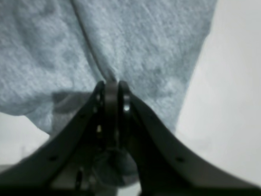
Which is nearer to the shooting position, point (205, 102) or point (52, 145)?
point (52, 145)

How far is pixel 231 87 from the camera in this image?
0.180m

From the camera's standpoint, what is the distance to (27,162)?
0.166 ft

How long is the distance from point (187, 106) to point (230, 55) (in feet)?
0.235

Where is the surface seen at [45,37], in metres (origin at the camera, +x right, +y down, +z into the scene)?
(-0.066, -0.046, 0.118)

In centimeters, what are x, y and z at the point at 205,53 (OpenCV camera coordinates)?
(7.5, -4.5, 17.3)

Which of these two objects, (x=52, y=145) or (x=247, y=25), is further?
(x=247, y=25)

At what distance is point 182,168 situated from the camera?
5.3 centimetres

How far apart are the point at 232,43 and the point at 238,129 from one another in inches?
3.60

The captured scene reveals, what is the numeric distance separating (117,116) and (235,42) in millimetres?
161

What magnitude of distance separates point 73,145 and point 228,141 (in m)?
0.172

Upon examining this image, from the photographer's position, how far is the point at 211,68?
0.174 m

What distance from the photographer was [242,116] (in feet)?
0.604

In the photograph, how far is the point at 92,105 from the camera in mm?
90

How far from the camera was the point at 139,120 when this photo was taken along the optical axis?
8.3 centimetres

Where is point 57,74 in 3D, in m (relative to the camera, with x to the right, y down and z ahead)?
(-0.057, -0.018, 0.121)

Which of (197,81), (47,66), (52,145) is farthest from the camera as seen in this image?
(197,81)

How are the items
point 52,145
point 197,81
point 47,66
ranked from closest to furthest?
point 52,145, point 47,66, point 197,81

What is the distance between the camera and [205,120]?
172 mm

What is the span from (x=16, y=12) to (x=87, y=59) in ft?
0.214

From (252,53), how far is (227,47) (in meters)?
0.033

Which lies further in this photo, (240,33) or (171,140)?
(240,33)

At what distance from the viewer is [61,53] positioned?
122 millimetres
